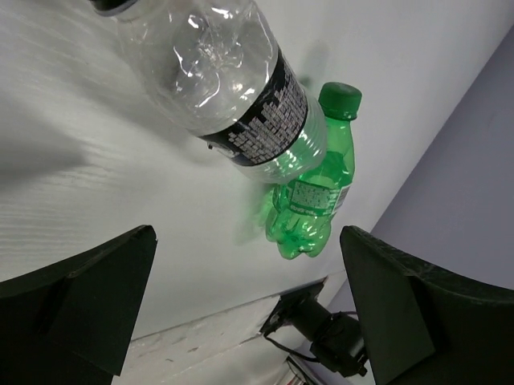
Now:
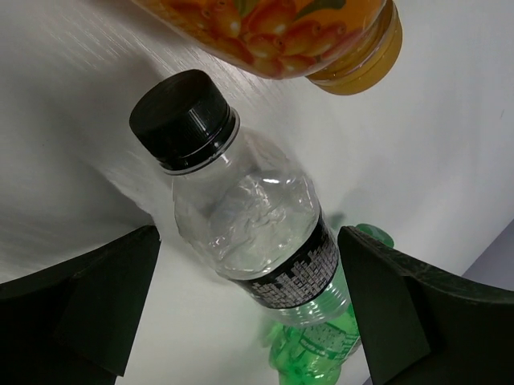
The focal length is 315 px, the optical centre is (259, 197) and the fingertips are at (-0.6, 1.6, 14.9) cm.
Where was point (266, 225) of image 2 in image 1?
[226, 63]
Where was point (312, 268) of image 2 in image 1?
[281, 110]
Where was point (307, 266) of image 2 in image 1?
[277, 109]
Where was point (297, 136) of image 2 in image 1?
out of view
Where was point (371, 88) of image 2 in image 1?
out of view
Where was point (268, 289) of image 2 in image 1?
[244, 140]
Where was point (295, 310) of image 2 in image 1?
[276, 161]
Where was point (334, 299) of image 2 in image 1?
[308, 148]
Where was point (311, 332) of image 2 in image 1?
[298, 196]
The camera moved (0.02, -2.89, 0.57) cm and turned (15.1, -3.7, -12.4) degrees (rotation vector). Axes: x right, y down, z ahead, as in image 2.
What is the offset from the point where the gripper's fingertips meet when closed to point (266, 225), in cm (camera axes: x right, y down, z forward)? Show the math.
Same point in image 1: (226, 63)
Lens distortion: small
With the camera's turn undone = (226, 63) rotated by (-15.1, 3.7, 12.4) degrees = (267, 151)
Shift in y = 151 − 225 = -74 px
Pixels from centre = 151 − 197 = -46 px
Depth = (focal length × move down − pixels from centre × move ahead) / shift = (315 × (-2.89) − (-46) × 0.57) / (-74) = (-910.35 − (-26.22)) / (-74) = -884.13 / (-74) = 11.9 cm
Right of the camera = (x − centre x) × depth / focal length = (266 − 259) × 11.9 / 315 = 0.3 cm
Down from the camera = (y − centre y) × depth / focal length = (225 − 197) × 11.9 / 315 = 1.1 cm
From the fingertips = (right, down, depth) − fingertips = (0.3, 1.1, 11.9) − (-0.6, 1.6, 14.9) = (0.9, -0.5, -3.0) cm
Between the fingers? no
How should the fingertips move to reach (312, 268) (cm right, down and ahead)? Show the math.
Same point in image 1: (281, 110)
Lens distortion: small
With the camera's turn undone = (281, 110) rotated by (-15.1, 3.7, 12.4) degrees = (309, 203)
Shift in y = 203 − 268 = -65 px
Pixels from centre = 203 − 197 = 6 px
Depth = (focal length × move down − pixels from centre × move ahead) / shift = (315 × (-2.89) − 6 × 0.57) / (-65) = (-910.35 − 3.42) / (-65) = -913.77 / (-65) = 14.1 cm
Right of the camera = (x − centre x) × depth / focal length = (312 − 259) × 14.1 / 315 = 2.4 cm
Down from the camera = (y − centre y) × depth / focal length = (268 − 197) × 14.1 / 315 = 3.2 cm
From the fingertips = (right, down, depth) − fingertips = (2.4, 3.2, 14.1) − (-0.6, 1.6, 14.9) = (3.0, 1.6, -0.8) cm
Between the fingers? maybe
